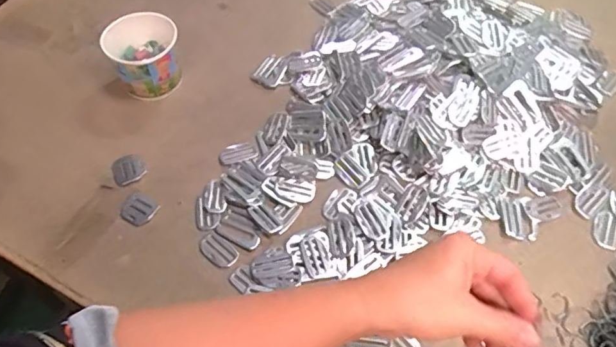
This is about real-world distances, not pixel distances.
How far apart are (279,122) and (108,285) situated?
0.28 m

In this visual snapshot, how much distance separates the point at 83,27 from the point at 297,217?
1.556 ft

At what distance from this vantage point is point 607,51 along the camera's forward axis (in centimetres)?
72.9

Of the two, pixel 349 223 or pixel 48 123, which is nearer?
pixel 349 223

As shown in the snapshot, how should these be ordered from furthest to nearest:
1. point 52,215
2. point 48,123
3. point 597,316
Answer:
point 48,123
point 52,215
point 597,316

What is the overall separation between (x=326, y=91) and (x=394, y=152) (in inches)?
4.86

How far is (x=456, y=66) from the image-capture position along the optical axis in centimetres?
65.8

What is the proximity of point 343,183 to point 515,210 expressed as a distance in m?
0.19

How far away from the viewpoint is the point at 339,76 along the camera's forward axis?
67.4cm

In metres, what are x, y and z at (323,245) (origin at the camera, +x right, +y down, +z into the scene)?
(0.015, 0.077, 0.542)

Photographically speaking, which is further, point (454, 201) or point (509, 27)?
point (509, 27)

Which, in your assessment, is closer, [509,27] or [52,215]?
[52,215]

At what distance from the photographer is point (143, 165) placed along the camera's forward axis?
61.1cm

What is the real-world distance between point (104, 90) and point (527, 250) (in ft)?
1.86

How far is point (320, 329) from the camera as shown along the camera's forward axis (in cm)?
32.8

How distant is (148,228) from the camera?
56.6 cm

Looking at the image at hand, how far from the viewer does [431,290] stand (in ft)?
1.06

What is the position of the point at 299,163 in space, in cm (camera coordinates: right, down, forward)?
(-1.2, -1.1, 59.6)

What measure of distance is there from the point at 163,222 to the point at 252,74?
0.25m

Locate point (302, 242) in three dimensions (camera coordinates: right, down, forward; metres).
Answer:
(-0.008, 0.075, 0.544)

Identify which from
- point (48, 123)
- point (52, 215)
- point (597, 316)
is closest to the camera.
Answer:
point (597, 316)

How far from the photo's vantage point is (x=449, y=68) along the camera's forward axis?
0.66 metres

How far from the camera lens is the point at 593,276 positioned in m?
0.53
